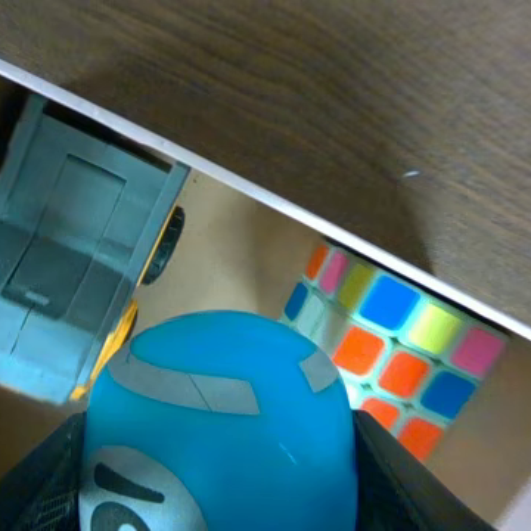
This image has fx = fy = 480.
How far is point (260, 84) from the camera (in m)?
0.192
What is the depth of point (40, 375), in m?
0.138
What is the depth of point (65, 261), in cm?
13.6
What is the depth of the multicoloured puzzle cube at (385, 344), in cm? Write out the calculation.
True size ~ 7.4 cm
Endpoints: (298, 285), (466, 400)
Size in pixels = sqrt((466 - 298)**2 + (400 - 285)**2) = 204 px
Distance from the camera = focal length * true size / size in pixels = 480 * 7.4 / 204 = 17.4 cm
